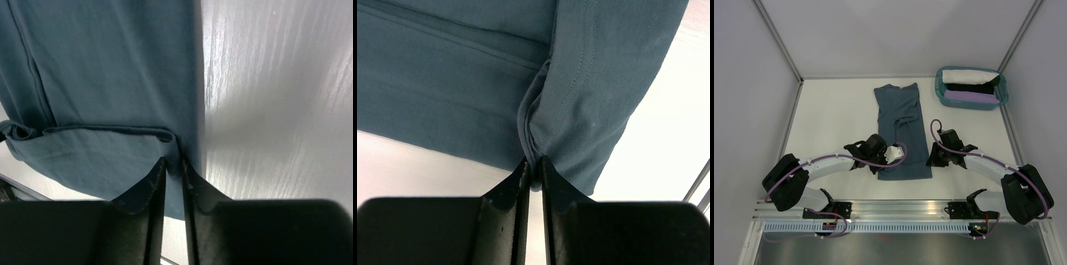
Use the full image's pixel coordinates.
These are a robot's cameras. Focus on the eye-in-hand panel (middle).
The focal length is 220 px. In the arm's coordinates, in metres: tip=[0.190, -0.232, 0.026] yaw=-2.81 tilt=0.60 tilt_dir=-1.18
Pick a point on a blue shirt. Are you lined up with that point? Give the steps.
Blue shirt: pixel (588, 83)
Where the gripper would land if lowered vertically: (534, 160)
Error right in the picture: about 0.034 m
Error up in the picture: about 0.052 m
Picture right, in the arm's axes = (cos(yaw), sin(yaw)) = (cos(-2.81), sin(-2.81)) = (-0.946, -0.326)
Picture up, in the arm's axes = (-sin(yaw), cos(yaw)) = (0.326, -0.946)
Move = error right * picture right + error up * picture up = 0.034 * (-0.946, -0.326) + 0.052 * (0.326, -0.946) = (-0.015, -0.060) m
New position = tip + move = (0.190, -0.232) + (-0.015, -0.060) = (0.175, -0.292) m
Distance to move = sqrt((-0.015)^2 + (-0.060)^2) = 0.062 m
Lined up (within 0.02 m)? 0.062 >= 0.02, so no
